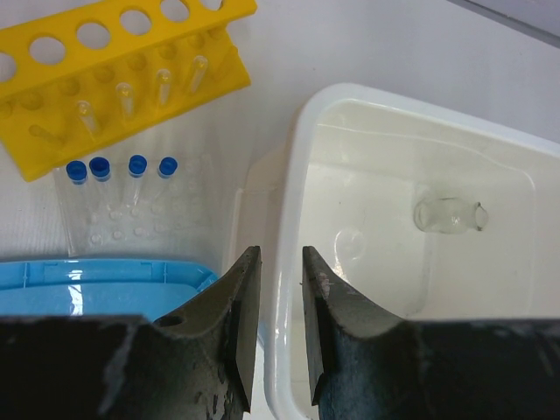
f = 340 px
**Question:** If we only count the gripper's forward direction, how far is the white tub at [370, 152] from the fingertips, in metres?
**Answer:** About 0.183 m, forward only.

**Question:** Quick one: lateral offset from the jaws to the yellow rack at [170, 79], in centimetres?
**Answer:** 8.6 cm left, approximately.

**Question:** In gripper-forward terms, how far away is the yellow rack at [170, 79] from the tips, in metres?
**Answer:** I'd say 0.169 m.

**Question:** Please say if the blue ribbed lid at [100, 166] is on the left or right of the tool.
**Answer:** I'd say left.

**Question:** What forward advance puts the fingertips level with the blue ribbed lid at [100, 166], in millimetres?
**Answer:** 105 mm from the fingertips.

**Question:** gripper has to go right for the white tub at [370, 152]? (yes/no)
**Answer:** yes

